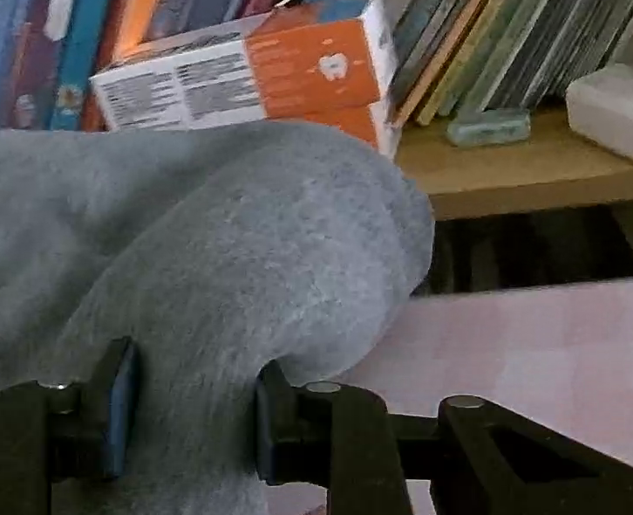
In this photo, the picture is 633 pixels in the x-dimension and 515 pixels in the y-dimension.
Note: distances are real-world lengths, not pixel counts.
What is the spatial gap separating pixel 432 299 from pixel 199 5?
19.9 centimetres

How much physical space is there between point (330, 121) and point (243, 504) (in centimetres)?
20.4

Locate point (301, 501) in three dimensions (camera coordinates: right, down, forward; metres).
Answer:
(-0.003, 0.082, 0.209)

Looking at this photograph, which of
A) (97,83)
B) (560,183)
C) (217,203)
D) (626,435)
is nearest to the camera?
(217,203)

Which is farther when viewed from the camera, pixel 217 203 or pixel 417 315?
pixel 417 315

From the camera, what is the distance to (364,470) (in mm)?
76

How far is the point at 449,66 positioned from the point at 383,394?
16.9cm

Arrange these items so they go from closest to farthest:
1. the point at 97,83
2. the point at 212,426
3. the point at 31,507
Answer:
the point at 31,507
the point at 212,426
the point at 97,83

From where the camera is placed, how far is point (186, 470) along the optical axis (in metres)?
0.119

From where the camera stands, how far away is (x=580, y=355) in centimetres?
23.5

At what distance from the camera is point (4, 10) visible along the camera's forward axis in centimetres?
36.7

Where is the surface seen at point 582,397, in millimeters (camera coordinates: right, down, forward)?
(97, 51, 218)

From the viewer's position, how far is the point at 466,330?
0.265 meters

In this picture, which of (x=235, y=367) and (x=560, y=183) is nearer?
(x=235, y=367)

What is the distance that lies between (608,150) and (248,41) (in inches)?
6.80

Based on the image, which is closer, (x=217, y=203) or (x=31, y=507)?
(x=31, y=507)

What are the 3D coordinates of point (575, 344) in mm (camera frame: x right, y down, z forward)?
(103, 35, 240)

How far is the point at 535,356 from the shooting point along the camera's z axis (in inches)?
9.54

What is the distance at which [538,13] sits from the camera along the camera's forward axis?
0.292m

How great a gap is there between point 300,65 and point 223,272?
0.568ft

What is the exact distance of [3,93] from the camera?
0.398 m

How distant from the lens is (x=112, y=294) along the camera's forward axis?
13.5 centimetres

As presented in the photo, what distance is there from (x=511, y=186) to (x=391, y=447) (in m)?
0.220
